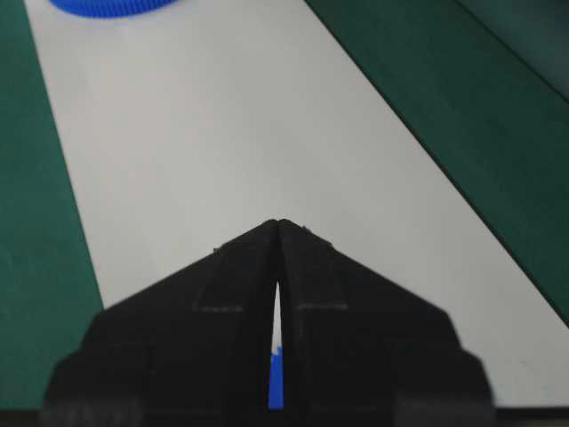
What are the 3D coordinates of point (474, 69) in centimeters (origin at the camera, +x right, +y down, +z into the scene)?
(14.1, -11.1, 42.2)

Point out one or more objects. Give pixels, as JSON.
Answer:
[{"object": "large gear", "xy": [111, 8]}]

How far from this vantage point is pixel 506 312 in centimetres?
30.3

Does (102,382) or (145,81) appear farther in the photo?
(145,81)

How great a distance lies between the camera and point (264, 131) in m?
0.398

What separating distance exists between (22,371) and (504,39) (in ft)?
1.311

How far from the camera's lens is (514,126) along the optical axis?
390 millimetres

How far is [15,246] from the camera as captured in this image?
1.188ft

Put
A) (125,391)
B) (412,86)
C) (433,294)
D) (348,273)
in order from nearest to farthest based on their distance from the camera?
(125,391) < (348,273) < (433,294) < (412,86)

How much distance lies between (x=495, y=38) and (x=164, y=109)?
25.8 cm

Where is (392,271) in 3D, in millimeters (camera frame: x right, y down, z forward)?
(62, 28, 323)

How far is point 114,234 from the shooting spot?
0.362 metres

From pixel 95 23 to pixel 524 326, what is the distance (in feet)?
1.352

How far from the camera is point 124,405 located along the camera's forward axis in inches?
2.58

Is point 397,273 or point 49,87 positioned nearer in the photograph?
point 397,273

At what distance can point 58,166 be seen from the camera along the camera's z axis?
402 millimetres

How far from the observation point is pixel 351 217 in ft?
1.141

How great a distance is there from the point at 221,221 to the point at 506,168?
18.4cm
